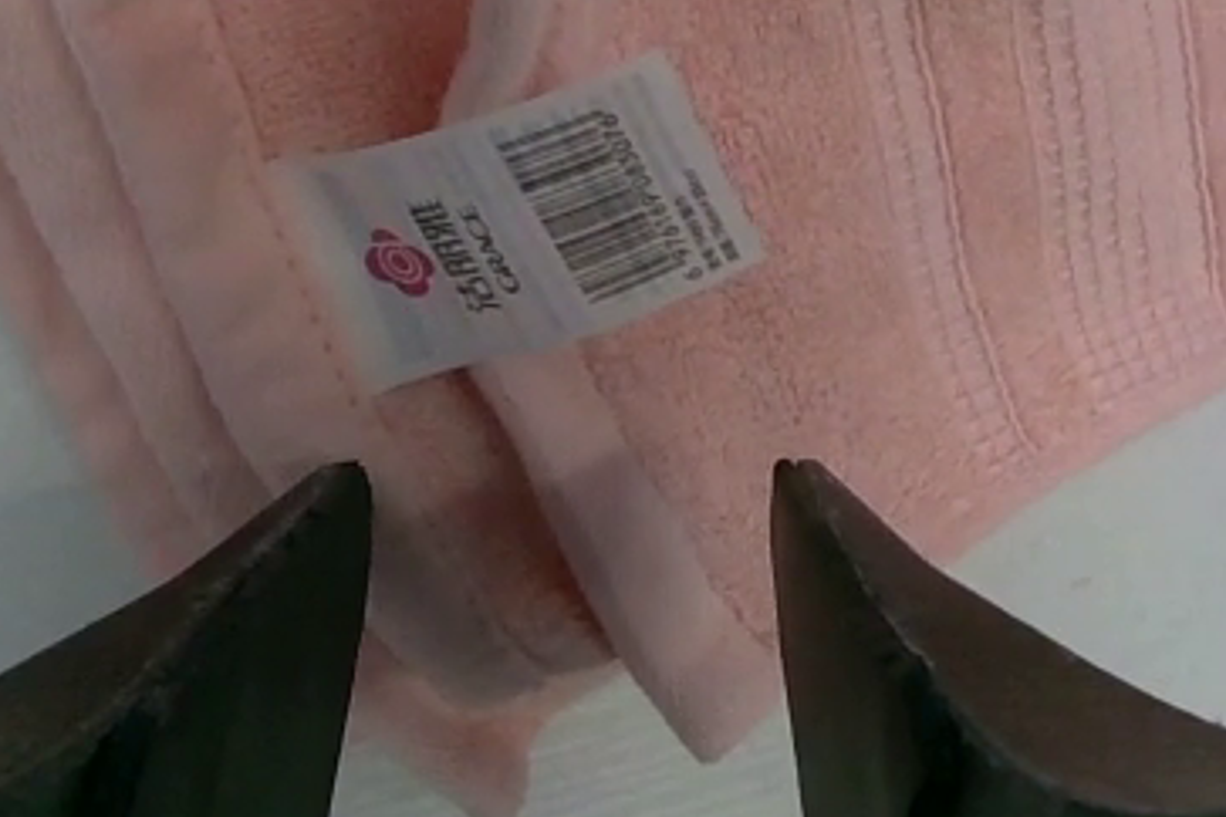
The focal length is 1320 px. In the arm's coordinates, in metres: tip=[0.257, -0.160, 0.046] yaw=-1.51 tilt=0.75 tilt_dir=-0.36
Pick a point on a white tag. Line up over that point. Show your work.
White tag: pixel (515, 278)
Going straight down, the gripper lands at: (520, 430)
Offset right in the picture ≈ -0.003 m
Offset up in the picture ≈ 0.021 m
Picture right, in the arm's axes = (cos(yaw), sin(yaw)) = (cos(-1.51), sin(-1.51)) = (0.061, -0.998)
Picture up, in the arm's axes = (-sin(yaw), cos(yaw)) = (0.998, 0.061)
Move = offset right × picture right + offset up × picture up = -0.003 × (0.061, -0.998) + 0.021 × (0.998, 0.061) = (0.021, 0.004) m
Target = tip + move = (0.257, -0.160) + (0.021, 0.004) = (0.278, -0.156) m
Distance to move = √(0.021² + 0.004²) = 0.021 m
Lined up before the move (within 0.02 m)? 0.021 ≥ 0.02, so no
